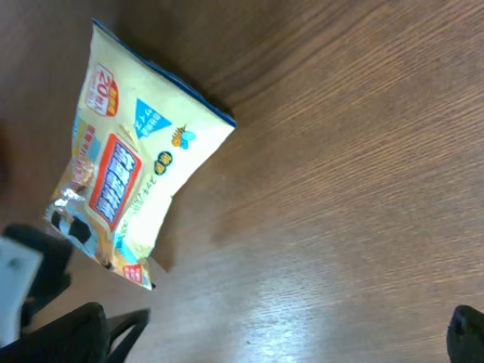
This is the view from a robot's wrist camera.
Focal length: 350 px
Does this frame include the snack packet?
=> yes
